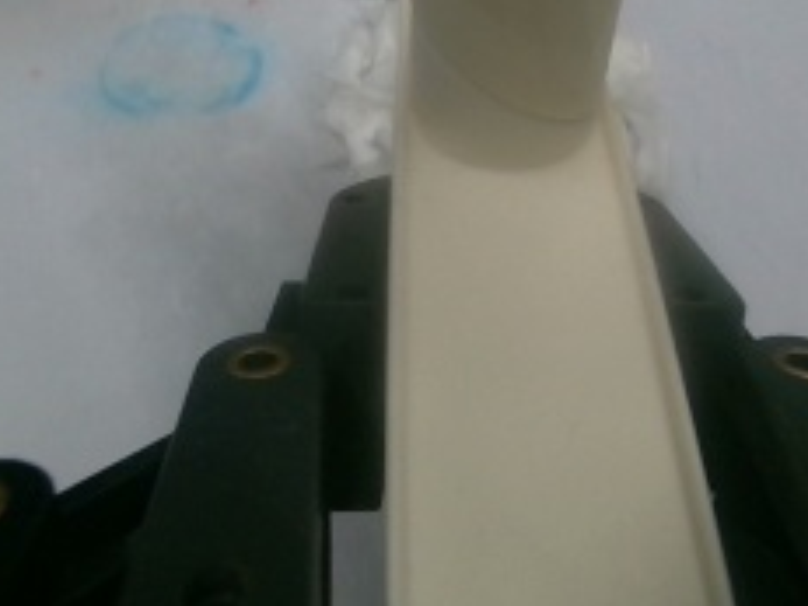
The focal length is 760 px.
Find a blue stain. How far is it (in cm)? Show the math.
Pixel: (187, 64)
Edges: (103, 66), (264, 66)
Span in the image = 264 − 103 = 161 px
True span ≈ 4.8 cm
Distance from the camera = focal length × true span / span in the image = 760 × 4.8 / 161 = 22.7 cm
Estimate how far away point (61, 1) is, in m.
0.246
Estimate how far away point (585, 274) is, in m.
0.084
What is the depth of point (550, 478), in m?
0.070
